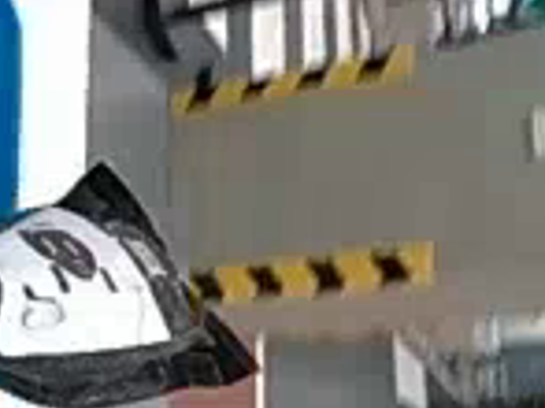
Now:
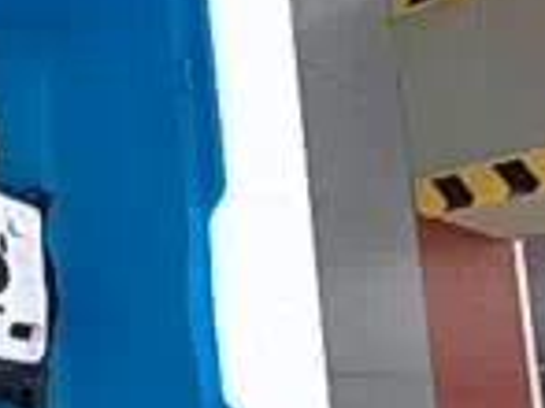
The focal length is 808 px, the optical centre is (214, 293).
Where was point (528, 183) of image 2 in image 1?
[274, 286]
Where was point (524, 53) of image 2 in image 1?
[282, 172]
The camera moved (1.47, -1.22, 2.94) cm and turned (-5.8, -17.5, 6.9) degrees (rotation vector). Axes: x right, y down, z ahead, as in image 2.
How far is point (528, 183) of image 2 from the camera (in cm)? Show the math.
Same point in image 1: (274, 286)
Lens distortion: small
With the camera's turn undone = (274, 286) rotated by (5.8, 17.5, -6.9) degrees = (531, 176)
Parallax in y = 176 − 183 = -7 px, too small to triangulate
Estimated depth ≈ 221.0 cm
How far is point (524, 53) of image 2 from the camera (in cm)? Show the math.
Same point in image 1: (282, 172)
Lens distortion: small
With the camera's turn undone = (282, 172) rotated by (5.8, 17.5, -6.9) degrees = (527, 50)
Parallax in x = 527 − 524 = 3 px, too small to triangulate
Estimated depth ≈ 218.8 cm
